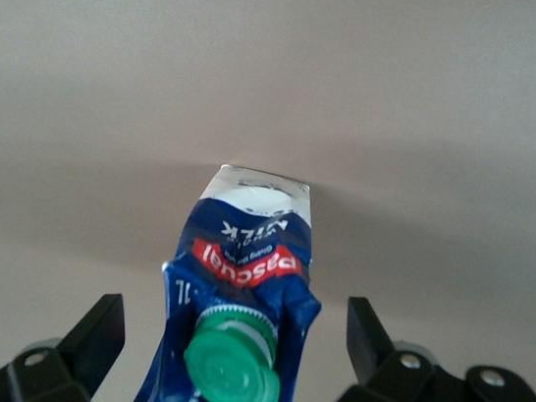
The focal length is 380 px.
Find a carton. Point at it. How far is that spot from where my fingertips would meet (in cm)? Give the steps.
Where the fingertips would meet: pixel (239, 306), depth ≈ 16.4 cm
Carton: pixel (242, 275), depth ≈ 16.7 cm
Ahead = object depth − fingertip depth = 16.7 − 16.4 = 0.3 cm
Right of the fingertips ≈ 0.1 cm
Down from the fingertips ≈ -1.2 cm
Straight-line distance = √(ahead² + right² + down²) = √(0.3² + 0.1² + (-1.2)²) = 1.2 cm
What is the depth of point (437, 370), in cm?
10.4
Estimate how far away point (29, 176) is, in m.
0.34
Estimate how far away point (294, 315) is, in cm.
15.2
